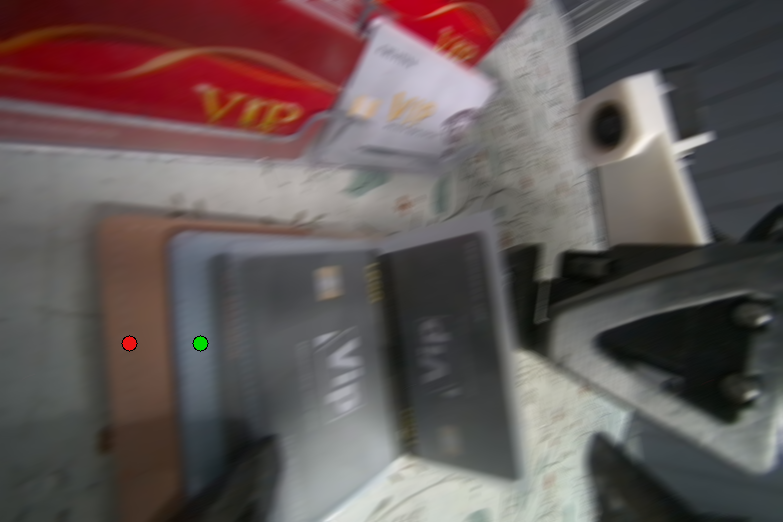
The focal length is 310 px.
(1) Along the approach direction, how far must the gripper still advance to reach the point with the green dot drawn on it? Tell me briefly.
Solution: 1.0 cm from the fingertips.
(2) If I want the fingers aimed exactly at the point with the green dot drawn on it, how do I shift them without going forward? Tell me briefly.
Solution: 6.5 cm to the left and 3.2 cm up.
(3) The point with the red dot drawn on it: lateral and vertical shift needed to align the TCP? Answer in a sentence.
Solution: The offset is 7.7 cm to the left and 3.7 cm up.
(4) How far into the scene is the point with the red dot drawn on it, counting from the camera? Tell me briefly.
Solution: 8.0 cm or so.
